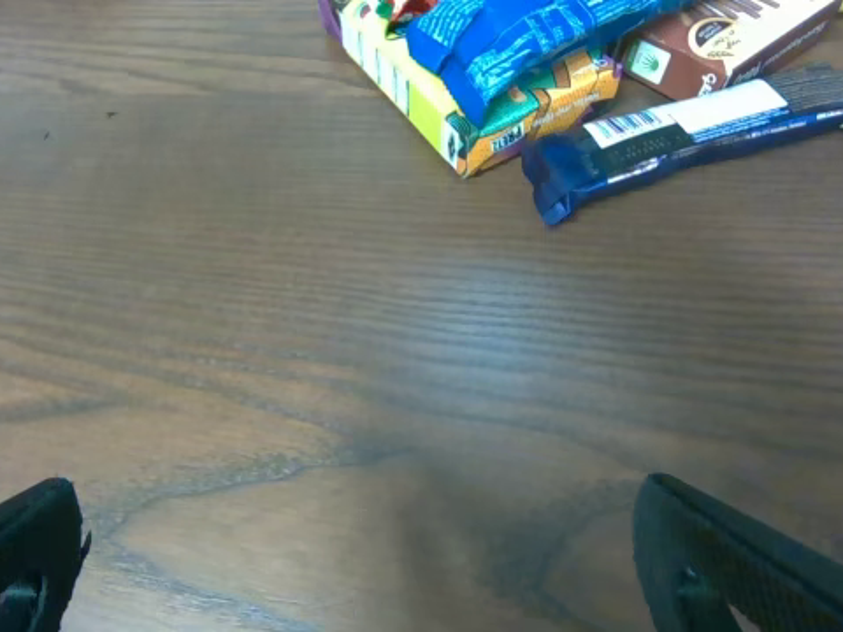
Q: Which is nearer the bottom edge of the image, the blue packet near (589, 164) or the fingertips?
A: the fingertips
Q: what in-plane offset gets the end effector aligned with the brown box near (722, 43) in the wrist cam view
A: 15.5 centimeters right, then 7.6 centimeters up
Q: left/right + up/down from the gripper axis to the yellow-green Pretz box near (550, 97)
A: 8.4 centimeters right, then 5.5 centimeters up
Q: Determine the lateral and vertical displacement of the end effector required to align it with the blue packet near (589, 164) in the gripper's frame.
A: 9.3 centimeters right, then 3.2 centimeters up
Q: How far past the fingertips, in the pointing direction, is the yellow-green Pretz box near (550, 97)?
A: around 18.2 centimeters
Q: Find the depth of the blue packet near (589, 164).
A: around 22.1 centimeters
